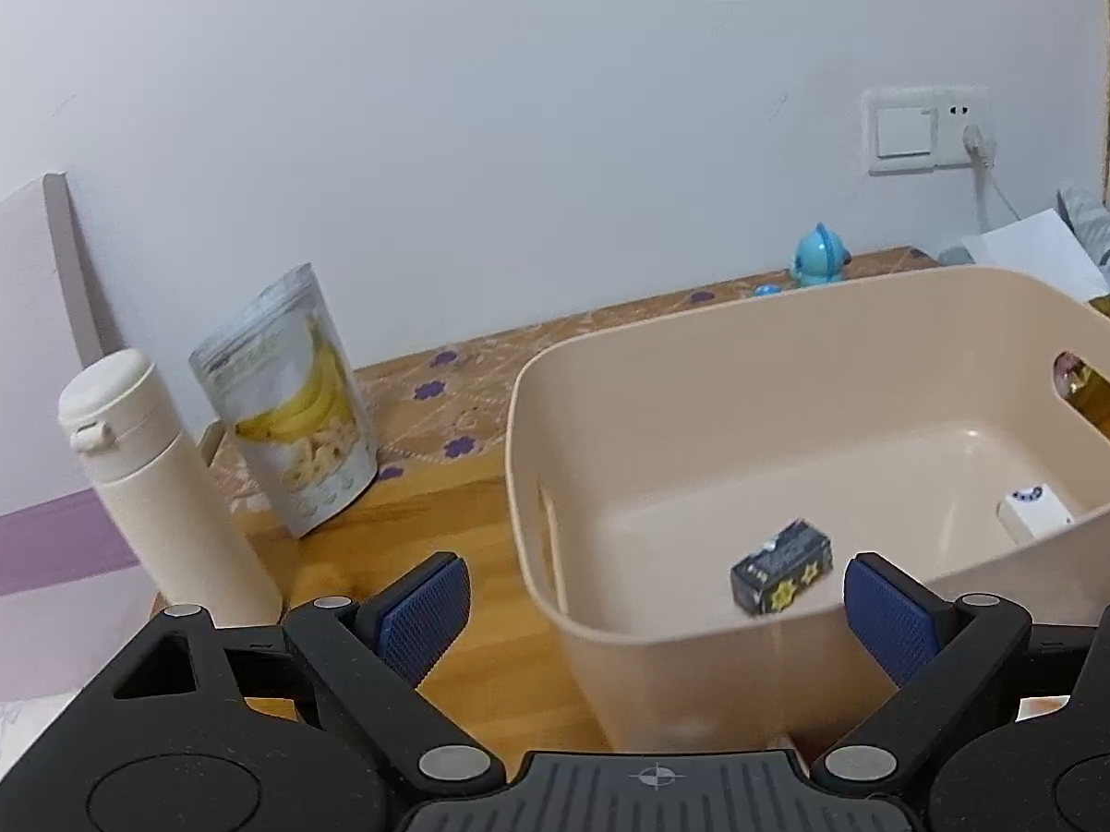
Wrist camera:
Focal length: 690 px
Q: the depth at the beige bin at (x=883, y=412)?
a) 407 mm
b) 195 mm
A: a) 407 mm
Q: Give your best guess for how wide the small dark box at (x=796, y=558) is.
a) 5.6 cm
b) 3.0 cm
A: b) 3.0 cm
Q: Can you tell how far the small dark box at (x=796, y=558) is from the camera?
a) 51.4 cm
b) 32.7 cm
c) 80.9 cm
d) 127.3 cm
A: b) 32.7 cm
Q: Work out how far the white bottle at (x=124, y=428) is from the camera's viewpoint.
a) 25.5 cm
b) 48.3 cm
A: a) 25.5 cm
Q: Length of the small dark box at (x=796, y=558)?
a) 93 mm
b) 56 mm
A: b) 56 mm
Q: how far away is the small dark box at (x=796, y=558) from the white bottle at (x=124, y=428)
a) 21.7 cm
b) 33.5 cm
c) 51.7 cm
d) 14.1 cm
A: b) 33.5 cm
